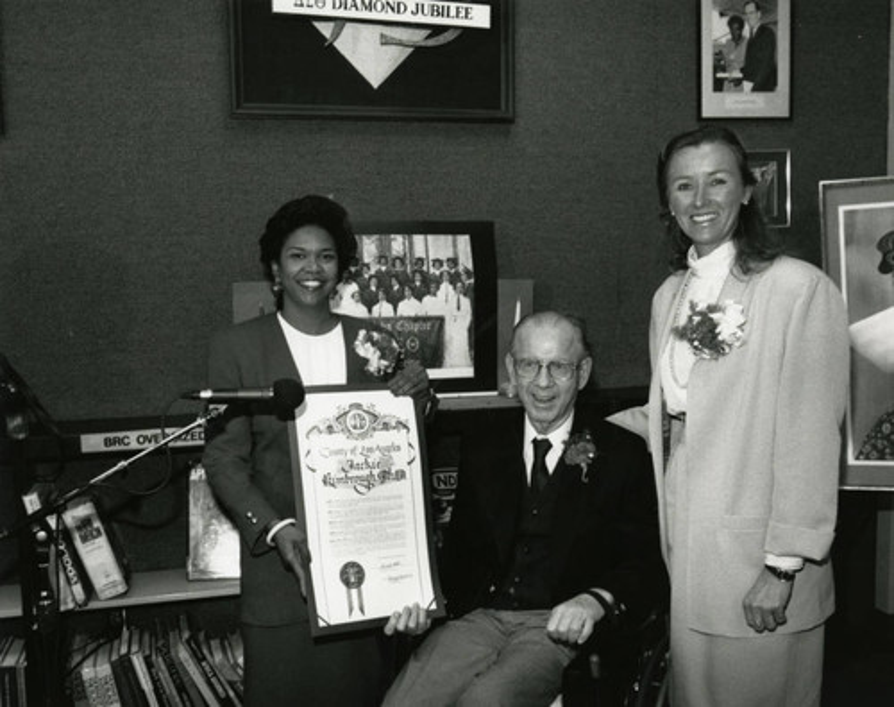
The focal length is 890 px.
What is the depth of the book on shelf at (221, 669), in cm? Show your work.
Opposite edges: (200, 634), (242, 705)
Physical size ≈ 27.3 cm
Apparent size = sqrt((242 - 200)^2 + (705 - 634)^2) = 82 px
Depth = focal length * physical size / apparent size = 890 * 27.3 / 82 = 296.3 cm
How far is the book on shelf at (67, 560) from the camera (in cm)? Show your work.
Opposite edges: (34, 486), (78, 608)
Physical size ≈ 40.7 cm
Apparent size = sqrt((78 - 34)^2 + (608 - 486)^2) = 130 px
Depth = focal length * physical size / apparent size = 890 * 40.7 / 130 = 278.6 cm
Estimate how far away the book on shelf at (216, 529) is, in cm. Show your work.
Opposite edges: (201, 464), (201, 580)
Physical size ≈ 39.2 cm
Apparent size = 580 - 464 = 116 px
Depth = focal length * physical size / apparent size = 890 * 39.2 / 116 = 300.8 cm
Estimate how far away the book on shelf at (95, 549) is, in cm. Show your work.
Opposite edges: (73, 500), (116, 598)
Physical size ≈ 34.0 cm
Apparent size = sqrt((116 - 73)^2 + (598 - 500)^2) = 107 px
Depth = focal length * physical size / apparent size = 890 * 34.0 / 107 = 282.8 cm
